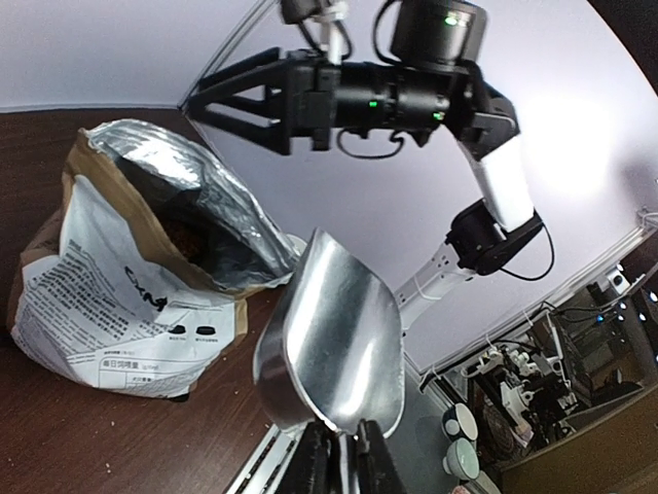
The point at (376, 390) sits 113 mm from the camera.
From where the picture was taken, the point at (105, 456) is about 276 mm away.
The distance of the point at (105, 456) from the point at (148, 284) is about 234 mm.
Along the camera's viewing axis, the point at (293, 482) is 63 mm out.
The point at (232, 153) is at a depth of 864 mm.
